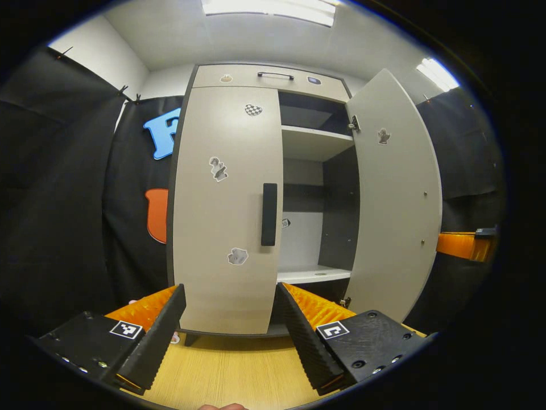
the handle at (269,213) camera depth:
36.0 cm
sensor-to-spot at (353,201) distance:
52.6 cm
the handle at (269,213)–the spot at (180,216) distance:
19.1 cm
closest between the spot at (180,216) and the spot at (351,131):
the spot at (180,216)
depth reading for the spot at (186,285):
35.1 cm
the spot at (336,189) camera range:
62.4 cm
the spot at (360,259) z distance from camera:
46.9 cm
measured depth of the spot at (112,143):
62.9 cm
